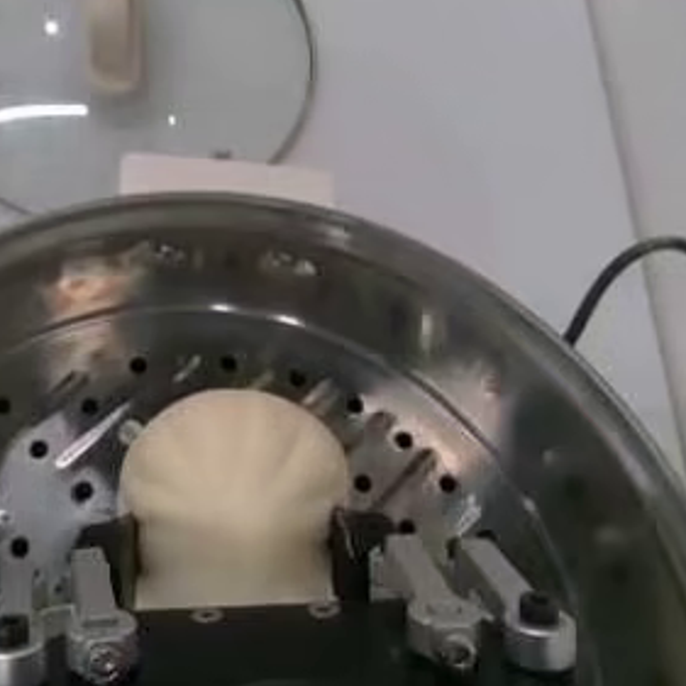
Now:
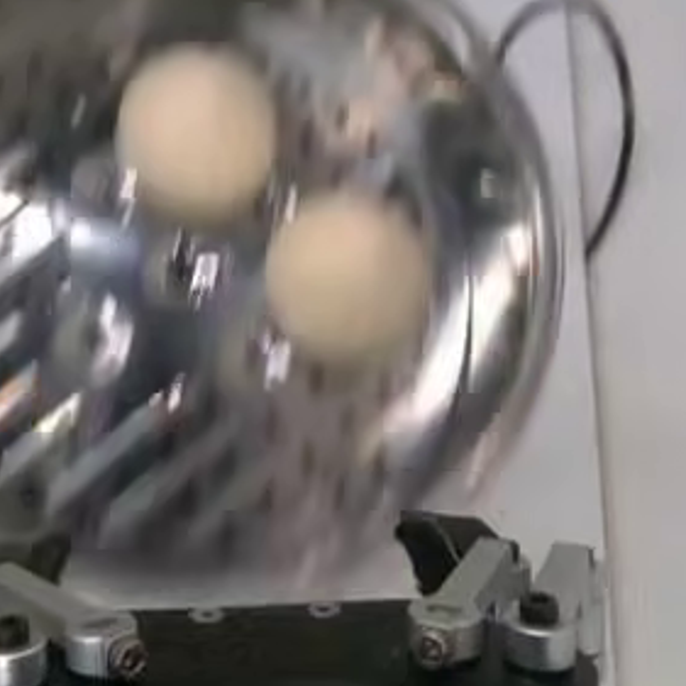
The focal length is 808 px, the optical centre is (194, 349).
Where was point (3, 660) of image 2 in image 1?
on the gripper
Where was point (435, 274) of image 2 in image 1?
out of view
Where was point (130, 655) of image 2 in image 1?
on the gripper
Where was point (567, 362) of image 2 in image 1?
out of view
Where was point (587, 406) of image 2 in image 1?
out of view
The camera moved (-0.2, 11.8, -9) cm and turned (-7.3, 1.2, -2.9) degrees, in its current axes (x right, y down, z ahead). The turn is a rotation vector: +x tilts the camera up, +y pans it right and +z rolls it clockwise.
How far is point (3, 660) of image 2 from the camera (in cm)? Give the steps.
In image 1: it moves with the camera, so can't triangulate
Depth by eye ≈ 14.2 cm
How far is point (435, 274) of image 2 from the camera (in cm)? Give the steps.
In image 1: out of view, so can't triangulate
Depth by eye ≈ 36.2 cm
